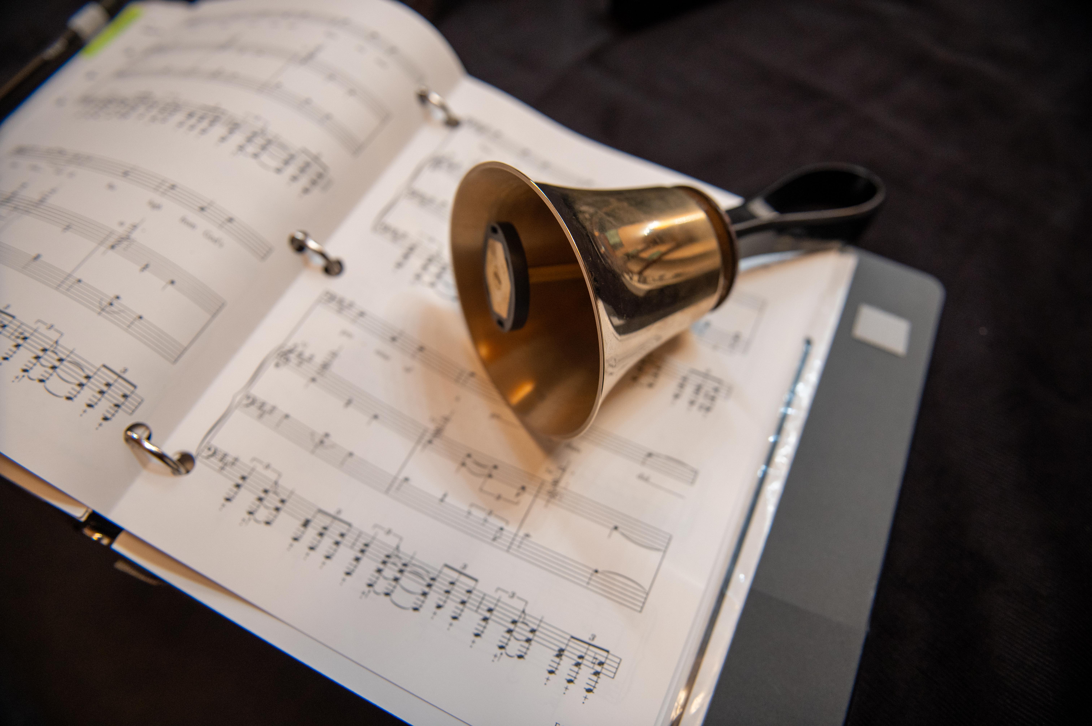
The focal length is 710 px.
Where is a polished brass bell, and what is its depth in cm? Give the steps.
Pixel: (580, 284)
Edge pixels: (466, 317), (733, 238)
Size in pixels = sqrt((733 - 466)^2 + (317 - 238)^2) = 278 px
Real size ≈ 10.4 cm
Distance = focal length * real size / size in pixels = 710 * 10.4 / 278 = 26.6 cm
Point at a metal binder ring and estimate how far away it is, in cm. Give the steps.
Pixel: (149, 448)
Edge pixels: (126, 429), (191, 471)
Size in pixels = sqrt((191 - 126)^2 + (471 - 429)^2) = 77 px
Real size ≈ 2.7 cm
Distance = focal length * real size / size in pixels = 710 * 2.7 / 77 = 24.9 cm
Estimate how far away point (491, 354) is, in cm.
28.6
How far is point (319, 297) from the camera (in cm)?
29.1
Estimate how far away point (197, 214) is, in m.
0.274
